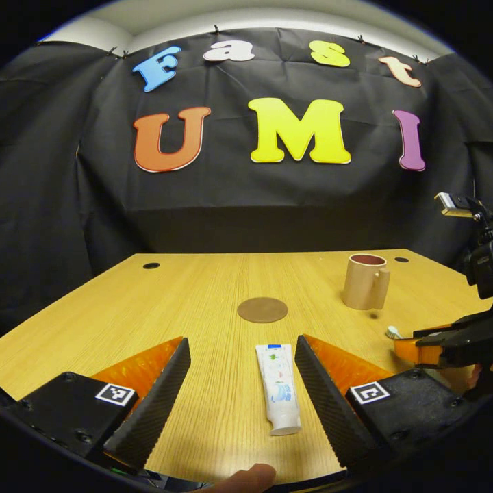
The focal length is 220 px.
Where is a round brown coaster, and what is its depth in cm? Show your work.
Pixel: (263, 309)
Edges: (237, 310), (287, 310)
Apparent size = 287 - 237 = 50 px
Actual size ≈ 8.9 cm
Distance = focal length * actual size / apparent size = 220 * 8.9 / 50 = 39.2 cm
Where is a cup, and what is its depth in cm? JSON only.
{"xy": [365, 281], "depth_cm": 32.1}
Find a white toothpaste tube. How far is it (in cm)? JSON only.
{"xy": [279, 391], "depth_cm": 17.5}
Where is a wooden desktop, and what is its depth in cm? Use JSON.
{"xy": [193, 295], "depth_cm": 42.6}
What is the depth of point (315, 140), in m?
0.63
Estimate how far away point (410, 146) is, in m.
0.58
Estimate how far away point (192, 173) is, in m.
0.67
